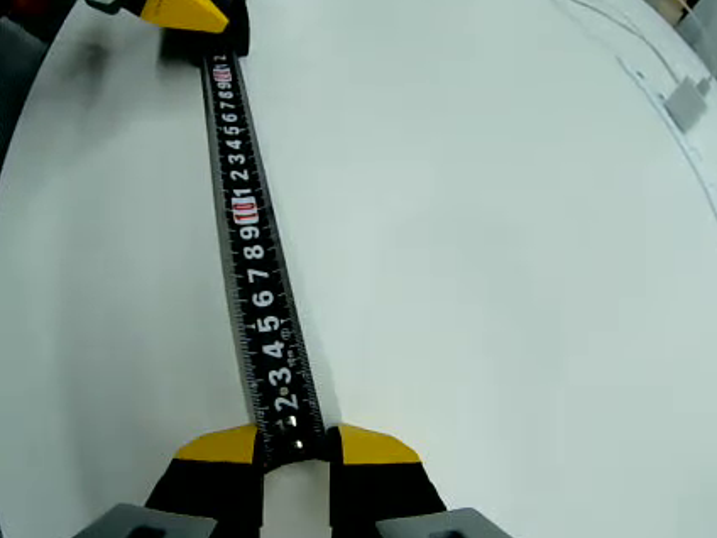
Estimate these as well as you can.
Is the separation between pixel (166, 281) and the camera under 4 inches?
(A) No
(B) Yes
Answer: (A) No
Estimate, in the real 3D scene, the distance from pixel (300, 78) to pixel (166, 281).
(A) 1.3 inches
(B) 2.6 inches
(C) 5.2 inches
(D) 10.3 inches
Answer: (C) 5.2 inches
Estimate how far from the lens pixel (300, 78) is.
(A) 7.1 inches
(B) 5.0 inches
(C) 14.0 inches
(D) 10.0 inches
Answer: (A) 7.1 inches
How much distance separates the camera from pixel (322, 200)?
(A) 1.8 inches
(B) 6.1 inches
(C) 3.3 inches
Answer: (B) 6.1 inches
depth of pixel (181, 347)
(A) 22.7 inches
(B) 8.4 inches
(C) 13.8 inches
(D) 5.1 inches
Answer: (D) 5.1 inches
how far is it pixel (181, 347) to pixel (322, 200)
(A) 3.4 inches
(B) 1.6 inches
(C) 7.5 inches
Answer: (A) 3.4 inches
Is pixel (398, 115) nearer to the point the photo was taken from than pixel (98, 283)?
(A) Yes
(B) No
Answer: (B) No
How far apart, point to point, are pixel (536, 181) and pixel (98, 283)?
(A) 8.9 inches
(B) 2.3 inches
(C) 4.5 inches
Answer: (A) 8.9 inches
